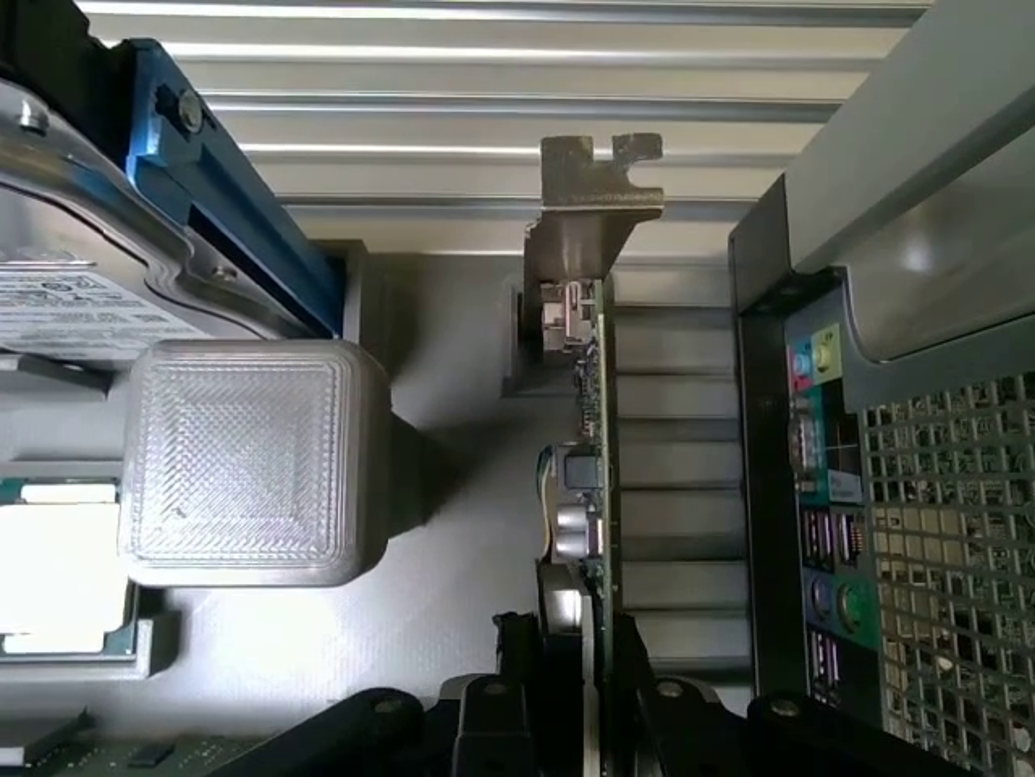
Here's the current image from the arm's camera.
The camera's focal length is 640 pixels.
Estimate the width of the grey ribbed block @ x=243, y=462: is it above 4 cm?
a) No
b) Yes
a) No
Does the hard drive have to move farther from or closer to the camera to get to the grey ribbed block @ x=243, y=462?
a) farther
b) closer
b) closer
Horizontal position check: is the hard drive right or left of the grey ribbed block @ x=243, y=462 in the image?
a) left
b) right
a) left
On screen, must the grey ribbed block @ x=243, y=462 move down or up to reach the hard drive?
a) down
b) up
b) up
